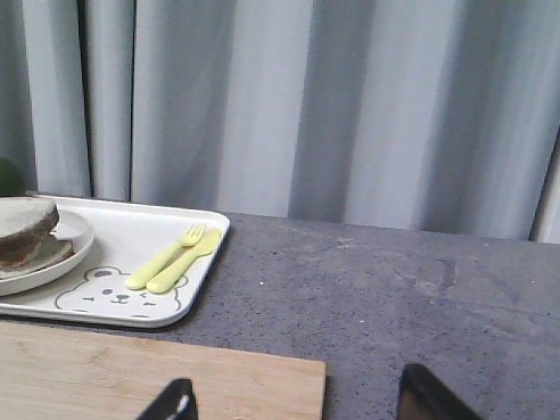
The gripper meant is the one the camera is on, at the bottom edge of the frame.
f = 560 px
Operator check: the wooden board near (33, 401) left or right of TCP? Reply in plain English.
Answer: Looks like left.
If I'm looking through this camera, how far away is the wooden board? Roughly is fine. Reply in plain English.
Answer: The depth is 15 inches.
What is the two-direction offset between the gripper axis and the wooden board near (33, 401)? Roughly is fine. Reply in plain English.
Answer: The gripper should go 7 inches to the left and 6 inches down.
